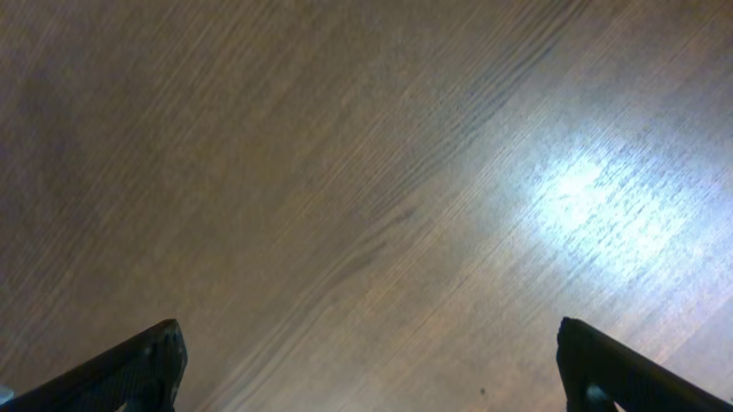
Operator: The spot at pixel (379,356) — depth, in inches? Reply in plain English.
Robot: About 12.7 inches from the camera.
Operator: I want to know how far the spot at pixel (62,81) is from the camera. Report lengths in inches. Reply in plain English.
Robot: I'd estimate 10.2 inches.
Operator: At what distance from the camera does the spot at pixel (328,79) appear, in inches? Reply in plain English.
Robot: Close to 10.6 inches.
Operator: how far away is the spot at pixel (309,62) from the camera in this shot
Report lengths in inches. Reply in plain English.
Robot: About 10.5 inches.
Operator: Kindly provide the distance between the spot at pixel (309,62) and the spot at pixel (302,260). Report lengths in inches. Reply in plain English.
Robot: 5.9 inches or so.
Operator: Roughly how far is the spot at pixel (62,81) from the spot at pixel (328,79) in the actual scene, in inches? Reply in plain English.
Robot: roughly 7.3 inches
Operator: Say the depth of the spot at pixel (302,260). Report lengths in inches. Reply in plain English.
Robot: 11.8 inches from the camera.
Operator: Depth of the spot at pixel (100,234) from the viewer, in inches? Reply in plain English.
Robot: The spot at pixel (100,234) sits about 11.2 inches away.
